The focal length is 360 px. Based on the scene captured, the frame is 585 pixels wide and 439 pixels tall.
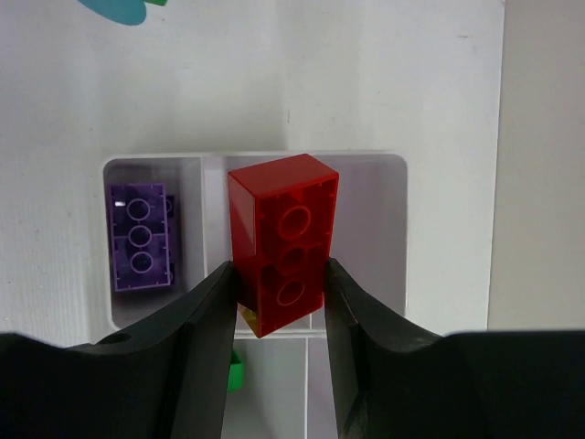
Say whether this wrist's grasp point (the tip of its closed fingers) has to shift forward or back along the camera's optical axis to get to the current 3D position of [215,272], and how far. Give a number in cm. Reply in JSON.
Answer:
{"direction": "back", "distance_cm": 2.0}

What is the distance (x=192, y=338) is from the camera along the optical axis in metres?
0.08

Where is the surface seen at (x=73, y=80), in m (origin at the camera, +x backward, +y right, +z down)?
(-0.231, -0.143, -0.092)

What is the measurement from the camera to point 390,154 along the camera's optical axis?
7.35 inches

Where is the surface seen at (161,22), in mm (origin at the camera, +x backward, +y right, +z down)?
(-251, -93, -140)

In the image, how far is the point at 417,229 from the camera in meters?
0.37

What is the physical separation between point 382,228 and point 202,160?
10.4cm

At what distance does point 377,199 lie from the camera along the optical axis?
20.3cm

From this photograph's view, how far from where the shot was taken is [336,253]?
0.24 meters

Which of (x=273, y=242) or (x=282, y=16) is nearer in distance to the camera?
(x=273, y=242)

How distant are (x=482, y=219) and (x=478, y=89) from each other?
0.14 m

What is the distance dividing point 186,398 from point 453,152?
0.38 meters

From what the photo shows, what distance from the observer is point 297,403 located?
0.696 feet

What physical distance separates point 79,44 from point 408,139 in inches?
11.15

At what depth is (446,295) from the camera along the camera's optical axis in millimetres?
399

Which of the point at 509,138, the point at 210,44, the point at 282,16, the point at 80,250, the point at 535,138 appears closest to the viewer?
the point at 80,250

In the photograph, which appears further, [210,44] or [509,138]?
[509,138]

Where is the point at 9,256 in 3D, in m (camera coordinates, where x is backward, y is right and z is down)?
(-0.224, -0.179, 0.022)

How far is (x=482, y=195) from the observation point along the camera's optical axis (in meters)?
0.41

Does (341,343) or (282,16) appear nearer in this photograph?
(341,343)

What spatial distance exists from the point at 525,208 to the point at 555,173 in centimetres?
4.6

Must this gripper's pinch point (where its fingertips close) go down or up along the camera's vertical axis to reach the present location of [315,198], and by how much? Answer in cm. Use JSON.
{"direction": "up", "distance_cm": 2.7}

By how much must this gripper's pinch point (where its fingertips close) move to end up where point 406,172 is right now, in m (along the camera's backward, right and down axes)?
(-0.036, 0.063, -0.045)

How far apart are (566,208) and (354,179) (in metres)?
0.27

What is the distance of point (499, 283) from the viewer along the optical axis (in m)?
0.42

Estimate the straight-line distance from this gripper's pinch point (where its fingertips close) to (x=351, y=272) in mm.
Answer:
94

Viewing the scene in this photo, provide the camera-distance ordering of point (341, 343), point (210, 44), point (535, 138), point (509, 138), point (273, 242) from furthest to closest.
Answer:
1. point (509, 138)
2. point (535, 138)
3. point (210, 44)
4. point (273, 242)
5. point (341, 343)
